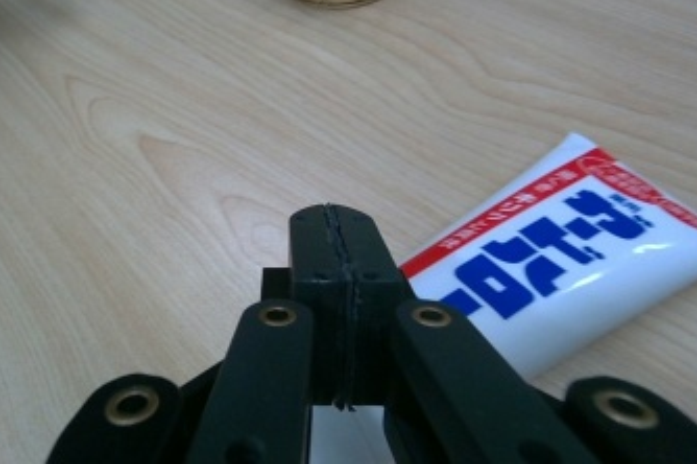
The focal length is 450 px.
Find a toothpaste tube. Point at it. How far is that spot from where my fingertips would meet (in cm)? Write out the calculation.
Where the fingertips would meet: pixel (324, 247), depth: about 11.2 cm
Toothpaste tube: pixel (581, 245), depth: about 12.4 cm
Forward = object depth - fingertip depth = 12.4 - 11.2 = 1.2 cm
Right of the fingertips: about 7.2 cm
Down from the fingertips: about 0.0 cm
Distance = sqrt(forward^2 + right^2 + down^2) = sqrt(1.2^2 + 7.2^2 + 0.0^2) = 7.3 cm
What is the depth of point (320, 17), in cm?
23.4
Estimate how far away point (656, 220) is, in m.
0.13
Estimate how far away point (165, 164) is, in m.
0.20
